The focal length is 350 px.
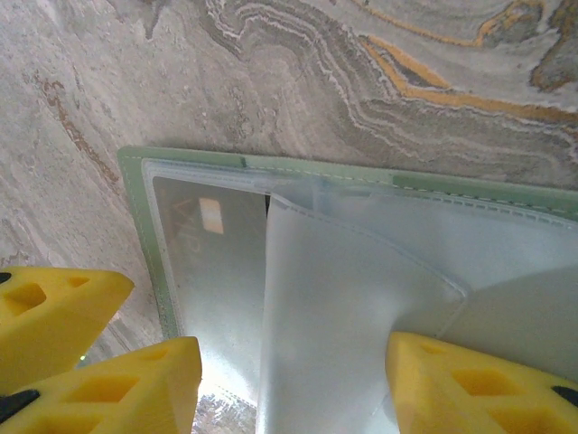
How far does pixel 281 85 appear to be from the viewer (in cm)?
9.2

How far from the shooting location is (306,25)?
0.083m

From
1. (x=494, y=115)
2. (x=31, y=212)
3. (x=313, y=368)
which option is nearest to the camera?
(x=494, y=115)

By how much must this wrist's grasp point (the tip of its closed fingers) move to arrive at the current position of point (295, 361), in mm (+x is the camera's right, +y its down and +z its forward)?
(1, 11, 20)

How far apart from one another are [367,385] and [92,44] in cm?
15.5

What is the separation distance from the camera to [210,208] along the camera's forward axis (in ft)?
0.372

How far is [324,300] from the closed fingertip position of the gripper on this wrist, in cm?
1.6

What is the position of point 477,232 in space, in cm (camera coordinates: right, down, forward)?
(4.0, 0.3, 7.5)

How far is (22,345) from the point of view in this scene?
11.3 cm

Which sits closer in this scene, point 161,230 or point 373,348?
point 373,348

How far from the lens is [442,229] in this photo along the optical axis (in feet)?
0.258

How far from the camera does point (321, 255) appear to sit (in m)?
0.097

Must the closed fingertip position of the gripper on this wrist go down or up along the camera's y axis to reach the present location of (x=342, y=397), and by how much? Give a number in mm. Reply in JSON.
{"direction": "down", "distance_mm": 21}

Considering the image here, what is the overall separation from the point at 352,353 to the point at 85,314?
0.314 ft

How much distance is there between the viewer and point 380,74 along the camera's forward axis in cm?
7.7

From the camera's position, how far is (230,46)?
0.097 meters

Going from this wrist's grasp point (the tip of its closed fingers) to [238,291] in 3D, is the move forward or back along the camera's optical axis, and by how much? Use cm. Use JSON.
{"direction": "forward", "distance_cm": 3.2}

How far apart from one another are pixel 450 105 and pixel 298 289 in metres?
0.062

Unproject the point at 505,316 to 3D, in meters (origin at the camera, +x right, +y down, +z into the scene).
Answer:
(0.047, 0.022, 0.077)

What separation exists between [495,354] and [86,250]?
206 mm

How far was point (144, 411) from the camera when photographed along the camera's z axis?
0.200ft

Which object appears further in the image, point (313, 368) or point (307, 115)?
point (313, 368)

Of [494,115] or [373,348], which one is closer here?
[494,115]

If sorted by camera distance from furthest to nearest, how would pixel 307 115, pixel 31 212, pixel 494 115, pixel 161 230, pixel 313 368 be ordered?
pixel 31 212 > pixel 161 230 > pixel 313 368 > pixel 307 115 > pixel 494 115

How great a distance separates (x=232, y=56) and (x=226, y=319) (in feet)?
0.302

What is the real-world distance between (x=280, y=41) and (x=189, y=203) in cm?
5.9

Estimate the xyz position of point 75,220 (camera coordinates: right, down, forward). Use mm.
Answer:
(-121, 2, 197)
